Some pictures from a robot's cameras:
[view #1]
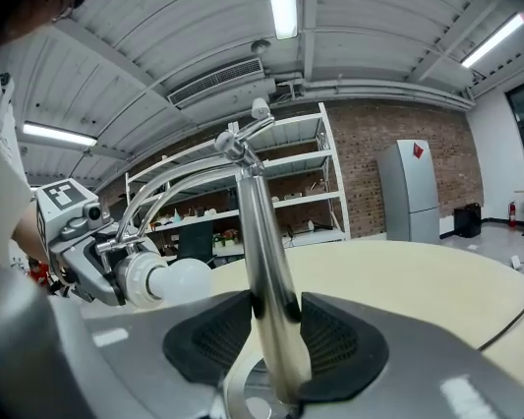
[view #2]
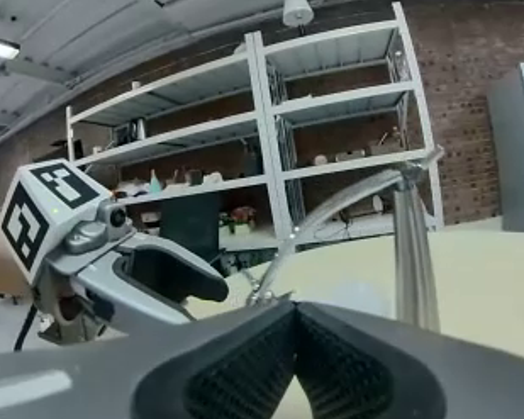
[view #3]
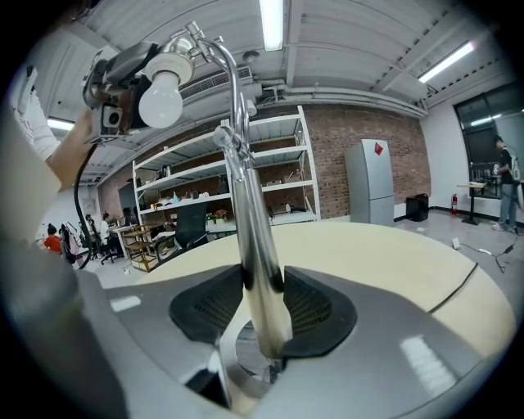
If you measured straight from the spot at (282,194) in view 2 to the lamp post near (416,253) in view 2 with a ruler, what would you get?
It comes to 1.4 metres.
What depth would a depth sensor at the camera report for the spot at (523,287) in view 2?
Looks like 0.3 metres.
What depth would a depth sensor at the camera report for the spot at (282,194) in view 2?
1.6 metres from the camera.
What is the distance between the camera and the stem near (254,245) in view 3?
I'd say 0.1 metres.
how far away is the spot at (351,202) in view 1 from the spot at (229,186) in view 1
My estimate is 1.7 metres.
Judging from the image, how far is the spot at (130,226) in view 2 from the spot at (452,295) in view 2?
They're about 0.5 metres apart.
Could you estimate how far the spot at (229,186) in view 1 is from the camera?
Estimated at 2.2 metres.
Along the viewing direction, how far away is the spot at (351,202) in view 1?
Approximately 1.8 metres.
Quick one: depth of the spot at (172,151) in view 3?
About 1.5 metres from the camera.
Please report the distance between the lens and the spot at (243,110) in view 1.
That's 2.0 metres.
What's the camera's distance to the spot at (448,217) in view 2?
Estimated at 1.8 metres.
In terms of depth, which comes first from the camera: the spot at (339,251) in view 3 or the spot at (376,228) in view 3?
I'd say the spot at (339,251) in view 3.
